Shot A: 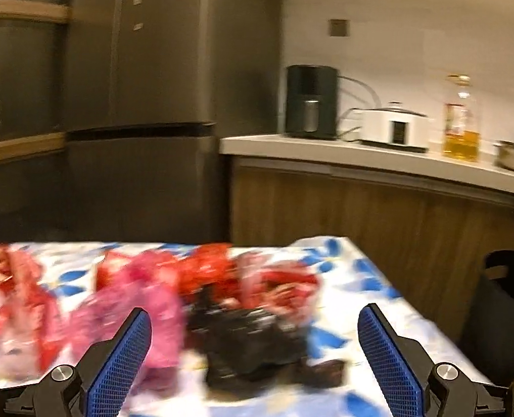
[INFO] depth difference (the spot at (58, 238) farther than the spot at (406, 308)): 87 cm
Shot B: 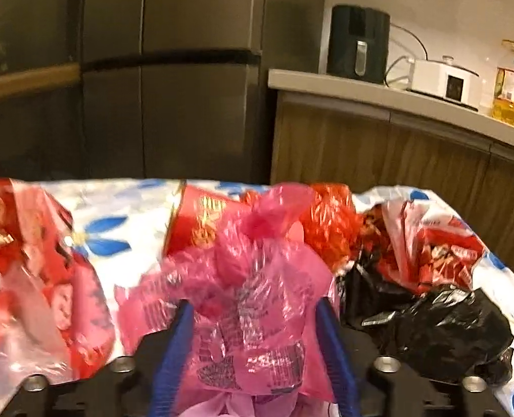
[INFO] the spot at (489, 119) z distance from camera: 59 cm
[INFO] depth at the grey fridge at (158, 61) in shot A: 83 cm
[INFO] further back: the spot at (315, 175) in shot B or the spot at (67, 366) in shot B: the spot at (315, 175) in shot B
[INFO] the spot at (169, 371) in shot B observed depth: 8 cm
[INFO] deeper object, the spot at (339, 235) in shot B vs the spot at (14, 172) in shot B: the spot at (14, 172) in shot B
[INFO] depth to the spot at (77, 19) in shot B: 89 cm
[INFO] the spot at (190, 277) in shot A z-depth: 30 cm
